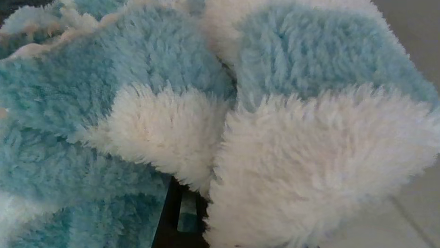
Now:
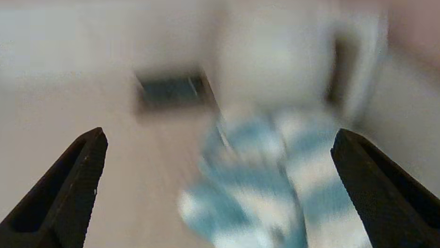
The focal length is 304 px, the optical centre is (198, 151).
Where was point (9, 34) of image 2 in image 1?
out of view
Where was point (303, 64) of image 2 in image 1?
out of view
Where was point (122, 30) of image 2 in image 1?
out of view
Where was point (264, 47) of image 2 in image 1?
out of view
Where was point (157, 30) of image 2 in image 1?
out of view
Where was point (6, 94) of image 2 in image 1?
out of view
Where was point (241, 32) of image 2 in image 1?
out of view
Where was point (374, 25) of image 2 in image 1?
out of view
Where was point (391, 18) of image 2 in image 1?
out of view
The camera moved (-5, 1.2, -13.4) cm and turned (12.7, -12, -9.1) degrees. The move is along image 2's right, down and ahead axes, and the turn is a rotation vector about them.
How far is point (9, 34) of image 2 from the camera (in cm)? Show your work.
In image 1: out of view, so can't triangulate
Depth ≈ 56.2 cm
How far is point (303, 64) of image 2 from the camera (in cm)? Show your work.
In image 1: out of view, so can't triangulate
Depth ≈ 33.9 cm
